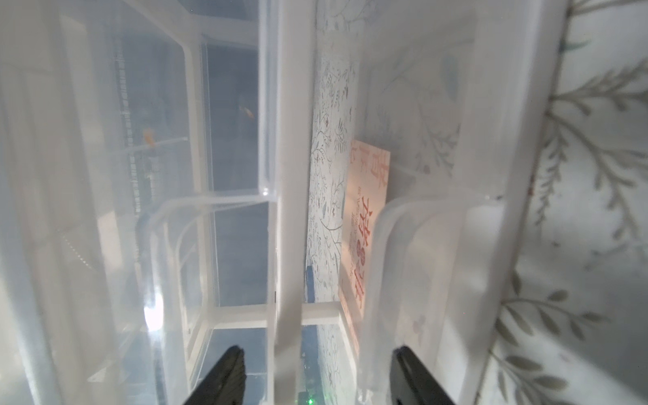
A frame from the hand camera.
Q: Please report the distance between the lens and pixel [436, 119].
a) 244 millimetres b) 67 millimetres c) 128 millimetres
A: c
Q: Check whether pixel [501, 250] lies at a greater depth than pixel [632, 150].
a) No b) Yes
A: b
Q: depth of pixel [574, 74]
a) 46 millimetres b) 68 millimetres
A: b
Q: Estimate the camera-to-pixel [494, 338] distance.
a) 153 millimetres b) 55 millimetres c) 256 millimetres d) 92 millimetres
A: d
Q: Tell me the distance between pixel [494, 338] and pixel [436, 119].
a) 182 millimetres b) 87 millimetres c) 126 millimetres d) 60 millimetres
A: b
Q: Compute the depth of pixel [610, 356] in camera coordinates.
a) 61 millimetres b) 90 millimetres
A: a
